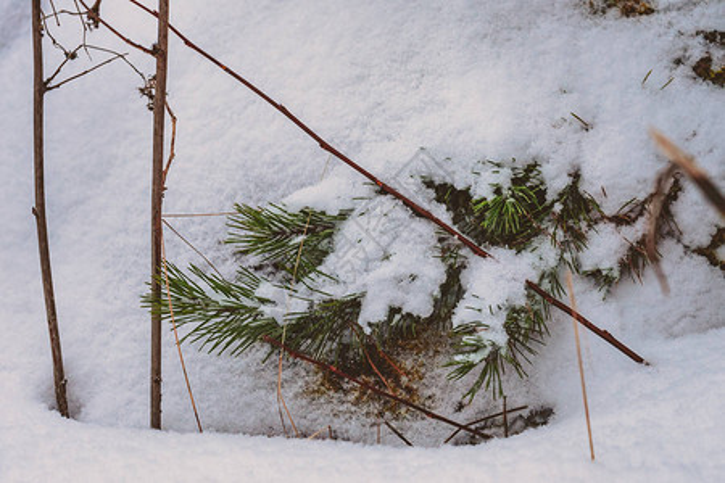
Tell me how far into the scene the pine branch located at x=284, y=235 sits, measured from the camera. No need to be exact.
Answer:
74 cm
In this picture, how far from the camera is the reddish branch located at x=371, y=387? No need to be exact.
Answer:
75 cm
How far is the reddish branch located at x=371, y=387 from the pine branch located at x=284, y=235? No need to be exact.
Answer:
17 cm
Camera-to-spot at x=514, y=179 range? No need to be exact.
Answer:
74 cm
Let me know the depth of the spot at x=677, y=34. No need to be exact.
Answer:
78 cm
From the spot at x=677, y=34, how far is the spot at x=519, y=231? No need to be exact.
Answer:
26 cm
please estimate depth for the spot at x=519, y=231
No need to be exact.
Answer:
74 cm
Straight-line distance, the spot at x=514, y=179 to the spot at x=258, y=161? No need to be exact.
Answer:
27 cm
